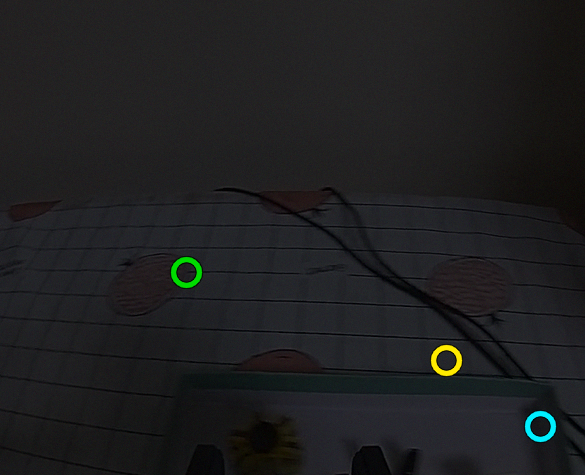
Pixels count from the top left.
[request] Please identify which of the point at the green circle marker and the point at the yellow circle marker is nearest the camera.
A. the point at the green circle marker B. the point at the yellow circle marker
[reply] B
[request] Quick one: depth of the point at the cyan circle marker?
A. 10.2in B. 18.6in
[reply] A
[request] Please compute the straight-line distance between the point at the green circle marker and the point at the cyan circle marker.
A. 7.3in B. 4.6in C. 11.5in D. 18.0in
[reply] C
